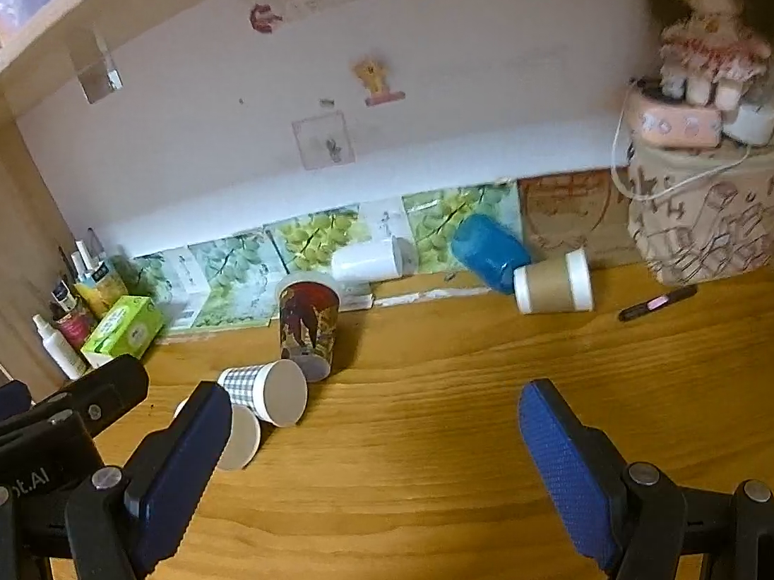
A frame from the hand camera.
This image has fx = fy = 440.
- On the image's horizontal axis, does the cup fall left or right of the patterned bag near (713, 230)?
- Left.
- Is the cup broader than 10 cm? True or false?
- False.
